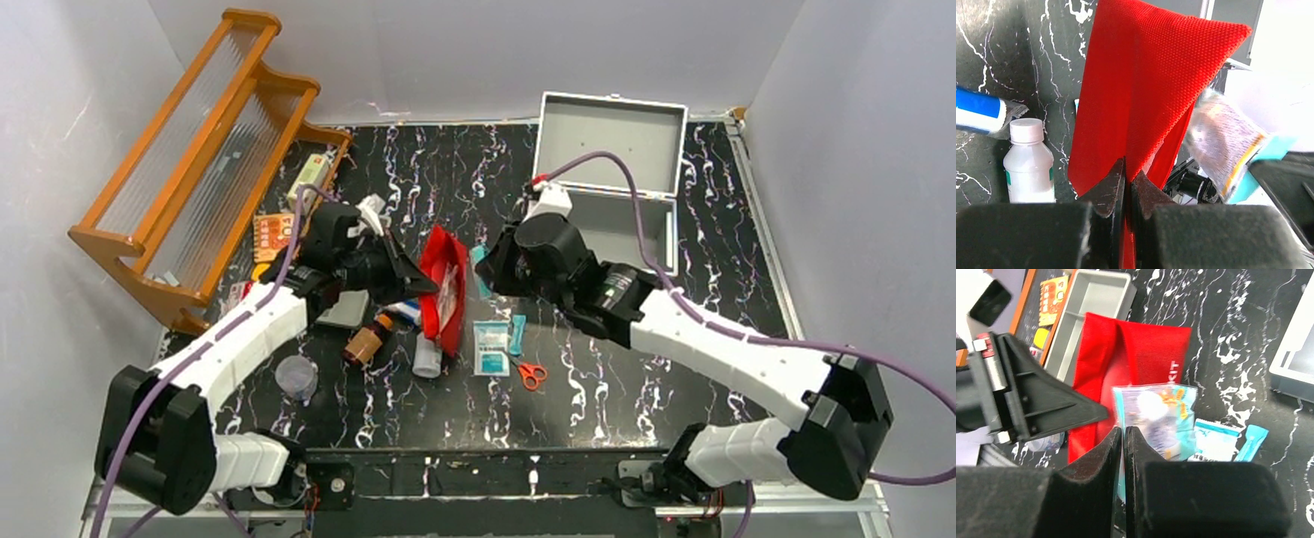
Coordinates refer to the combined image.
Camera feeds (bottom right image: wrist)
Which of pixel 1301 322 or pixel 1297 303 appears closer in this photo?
pixel 1301 322

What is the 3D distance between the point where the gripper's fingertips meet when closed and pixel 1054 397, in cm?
10.0

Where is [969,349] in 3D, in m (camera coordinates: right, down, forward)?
(-0.140, -0.047, 0.183)

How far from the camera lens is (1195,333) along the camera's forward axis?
13.22 inches

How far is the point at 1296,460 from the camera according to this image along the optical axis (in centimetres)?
26.0

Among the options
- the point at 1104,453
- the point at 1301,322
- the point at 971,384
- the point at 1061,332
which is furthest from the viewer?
the point at 1061,332

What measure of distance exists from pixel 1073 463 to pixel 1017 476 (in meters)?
0.053

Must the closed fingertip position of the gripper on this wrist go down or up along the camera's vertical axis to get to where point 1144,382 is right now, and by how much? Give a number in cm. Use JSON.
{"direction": "up", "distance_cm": 3.9}

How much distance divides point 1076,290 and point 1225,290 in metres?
0.292

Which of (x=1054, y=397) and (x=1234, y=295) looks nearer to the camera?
(x=1054, y=397)

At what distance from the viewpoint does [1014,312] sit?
1.894ft

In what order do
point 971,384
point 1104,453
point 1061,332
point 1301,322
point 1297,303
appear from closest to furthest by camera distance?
point 1104,453 → point 1301,322 → point 971,384 → point 1297,303 → point 1061,332

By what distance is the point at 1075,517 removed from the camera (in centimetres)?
5.2

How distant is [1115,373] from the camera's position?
0.227 metres

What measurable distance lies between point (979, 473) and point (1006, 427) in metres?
0.183

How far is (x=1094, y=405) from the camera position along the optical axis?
22.5 cm

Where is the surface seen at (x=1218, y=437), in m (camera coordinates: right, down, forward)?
(0.116, 0.045, 0.307)

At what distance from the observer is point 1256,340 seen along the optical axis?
0.292 m

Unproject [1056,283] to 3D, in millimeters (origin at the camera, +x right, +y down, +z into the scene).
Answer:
(-181, -276, 495)

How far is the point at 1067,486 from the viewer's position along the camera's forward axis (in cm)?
4.3

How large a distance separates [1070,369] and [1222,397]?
0.310 m

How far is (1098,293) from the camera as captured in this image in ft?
1.461

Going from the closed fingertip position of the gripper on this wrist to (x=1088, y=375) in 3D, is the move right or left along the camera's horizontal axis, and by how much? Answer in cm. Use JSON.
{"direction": "left", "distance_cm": 3.9}

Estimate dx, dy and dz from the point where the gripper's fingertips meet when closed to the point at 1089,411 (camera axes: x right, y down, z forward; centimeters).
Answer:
(-3.8, -1.1, 7.5)

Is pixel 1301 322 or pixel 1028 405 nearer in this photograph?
pixel 1301 322

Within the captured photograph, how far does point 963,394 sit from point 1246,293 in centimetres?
35.6

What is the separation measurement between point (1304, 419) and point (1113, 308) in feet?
1.171
